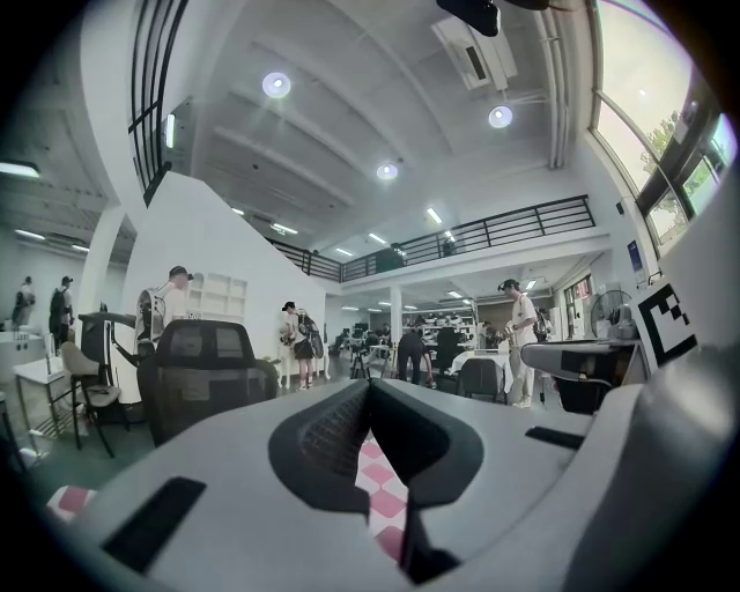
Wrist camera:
The depth at the spot at pixel (426, 279) is four hundred sixty-two centimetres.
The spot at pixel (426, 279) lies at a distance from the spot at pixel (350, 180) of about four hundred eighteen centimetres.
The image puts the spot at pixel (222, 300) at a depth of two hundred fifty-two centimetres.
Looking through the camera, the spot at pixel (412, 244) is about five hundred twenty-six centimetres away.
The camera is separated from the spot at pixel (350, 180) by five hundred forty-six centimetres.
The spot at pixel (480, 278) lies at roughly four hundred twenty-five centimetres from the camera.
The vector from the spot at pixel (236, 335) to the spot at pixel (480, 278) has a length of five hundred fifteen centimetres.
